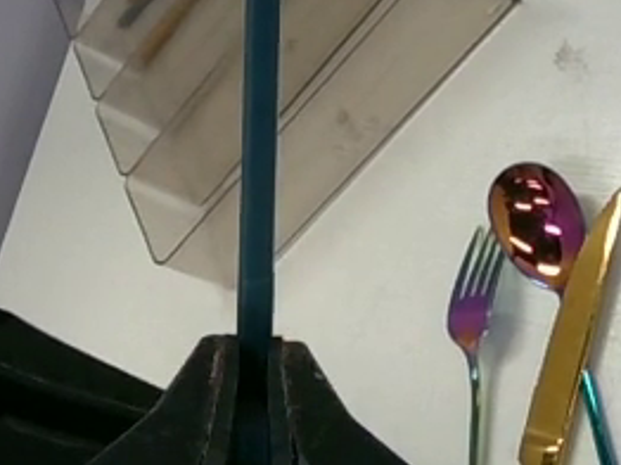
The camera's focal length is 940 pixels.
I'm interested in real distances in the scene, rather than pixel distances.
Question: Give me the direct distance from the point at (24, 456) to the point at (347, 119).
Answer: The Euclidean distance from the point at (24, 456) to the point at (347, 119) measures 39.1 cm.

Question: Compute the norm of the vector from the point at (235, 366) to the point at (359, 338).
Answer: The distance separating the point at (235, 366) and the point at (359, 338) is roughly 34.1 cm.

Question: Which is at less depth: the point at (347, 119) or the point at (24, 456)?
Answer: From the camera's viewpoint, the closer of the point at (347, 119) and the point at (24, 456) is the point at (24, 456).

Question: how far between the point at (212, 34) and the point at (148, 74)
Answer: As the crow flies, the point at (212, 34) to the point at (148, 74) is 6.7 cm.

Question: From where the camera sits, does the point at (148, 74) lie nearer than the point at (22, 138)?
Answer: Yes.

